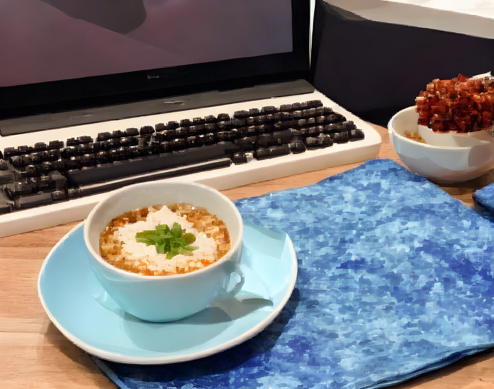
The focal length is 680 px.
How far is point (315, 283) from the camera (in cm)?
44.0
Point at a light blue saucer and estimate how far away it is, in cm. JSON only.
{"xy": [168, 338], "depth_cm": 38.8}
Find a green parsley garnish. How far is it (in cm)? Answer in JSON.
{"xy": [168, 240], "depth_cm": 40.3}
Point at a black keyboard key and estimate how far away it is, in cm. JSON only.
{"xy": [146, 164], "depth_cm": 54.4}
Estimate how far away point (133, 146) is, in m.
0.567
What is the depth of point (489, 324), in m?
0.405
